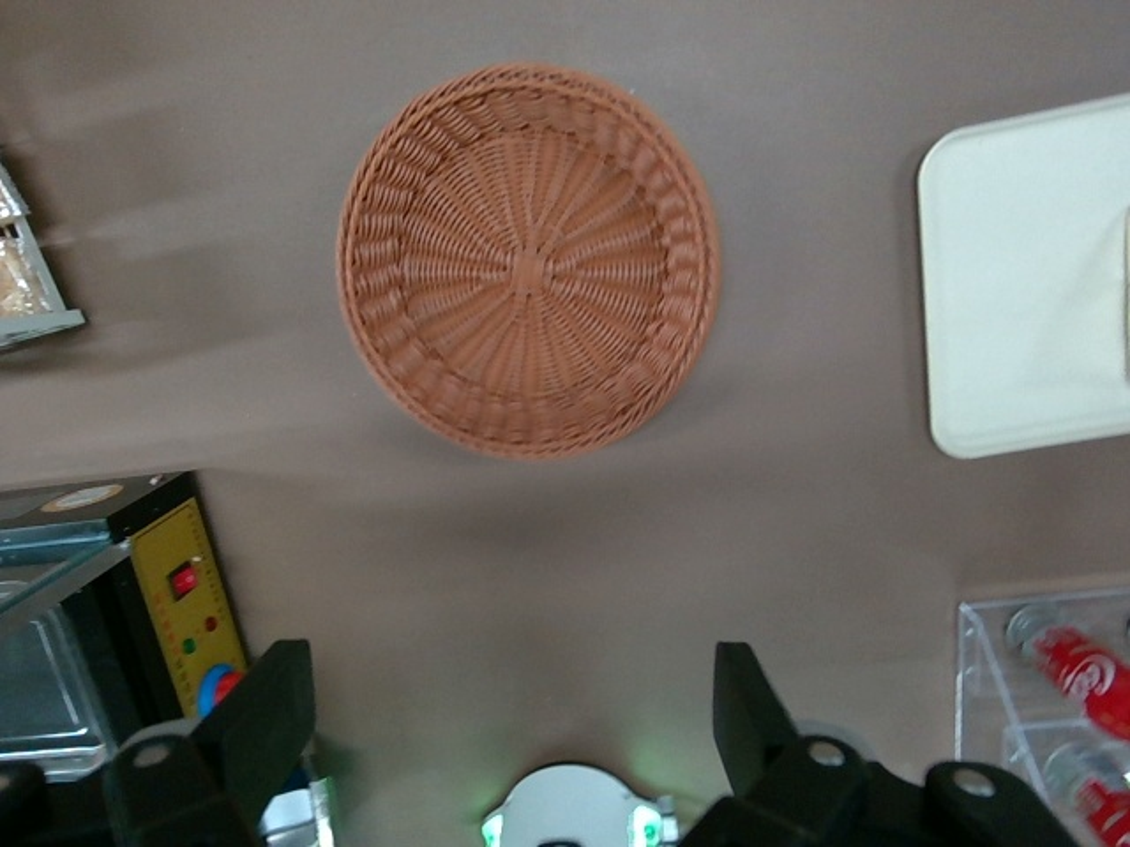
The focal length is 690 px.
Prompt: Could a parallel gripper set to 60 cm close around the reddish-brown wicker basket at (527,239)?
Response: Yes.

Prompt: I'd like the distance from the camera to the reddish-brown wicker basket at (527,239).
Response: Around 55.7 cm.

